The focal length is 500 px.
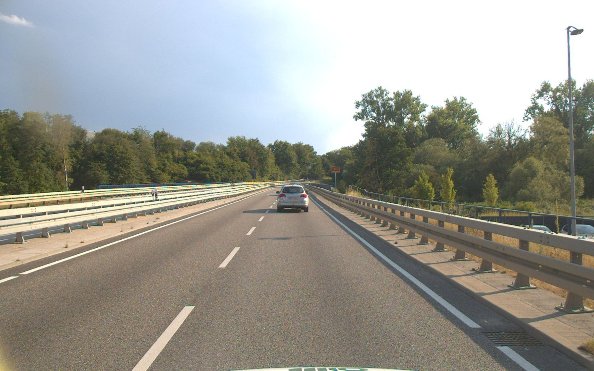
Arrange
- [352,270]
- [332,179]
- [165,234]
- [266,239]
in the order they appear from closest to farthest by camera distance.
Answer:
1. [352,270]
2. [266,239]
3. [165,234]
4. [332,179]

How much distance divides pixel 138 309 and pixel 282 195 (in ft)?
67.7

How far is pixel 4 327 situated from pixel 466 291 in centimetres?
605

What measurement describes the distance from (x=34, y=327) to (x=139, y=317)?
3.76 feet

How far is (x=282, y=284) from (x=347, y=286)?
1.06 meters

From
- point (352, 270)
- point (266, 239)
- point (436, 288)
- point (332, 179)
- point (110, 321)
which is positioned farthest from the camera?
point (332, 179)

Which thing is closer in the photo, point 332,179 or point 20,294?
point 20,294

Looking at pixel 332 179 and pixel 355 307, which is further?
pixel 332 179

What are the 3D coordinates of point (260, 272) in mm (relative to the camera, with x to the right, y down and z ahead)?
(-784, 1607, 9367)

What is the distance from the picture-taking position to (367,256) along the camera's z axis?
1152 cm

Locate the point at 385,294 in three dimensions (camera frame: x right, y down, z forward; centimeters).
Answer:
(124, 160, 747)

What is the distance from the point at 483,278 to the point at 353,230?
1002 centimetres

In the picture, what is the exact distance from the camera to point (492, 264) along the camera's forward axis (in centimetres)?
763

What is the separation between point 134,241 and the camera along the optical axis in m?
14.4

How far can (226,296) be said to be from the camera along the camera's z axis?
730cm

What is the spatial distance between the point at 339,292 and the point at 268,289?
1.11 meters

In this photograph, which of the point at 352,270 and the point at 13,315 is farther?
the point at 352,270

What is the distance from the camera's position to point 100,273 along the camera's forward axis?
9232 millimetres

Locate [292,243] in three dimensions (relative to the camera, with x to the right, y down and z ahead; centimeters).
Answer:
(-28, 163, 1402)

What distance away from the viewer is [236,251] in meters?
12.2

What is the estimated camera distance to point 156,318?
244 inches

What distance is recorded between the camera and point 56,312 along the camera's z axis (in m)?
6.40

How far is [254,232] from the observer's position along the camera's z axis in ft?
56.2
